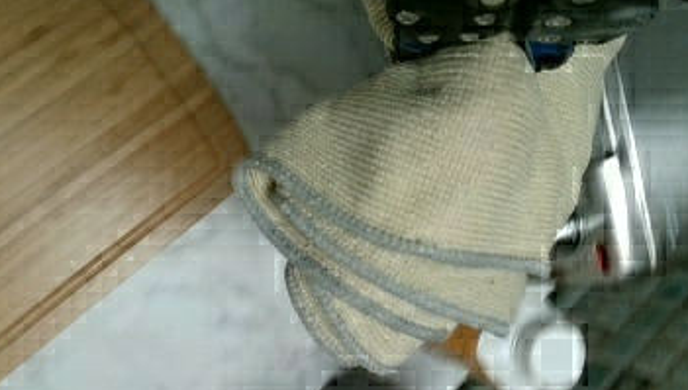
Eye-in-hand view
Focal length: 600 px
Depth to the spot at [83, 269], please. Give it in inches.
About 16.8 inches.
Depth to the spot at [146, 51], please. Give it in inches.
About 17.2 inches.
Depth to the spot at [375, 59], please. Give it in inches.
About 20.1 inches.
Depth to the spot at [534, 343], please. Give it in inches.
About 13.9 inches.
Depth to the spot at [245, 12], please. Give it in inches.
About 18.6 inches.
Depth to the spot at [155, 279], please. Give it in inches.
About 18.0 inches.
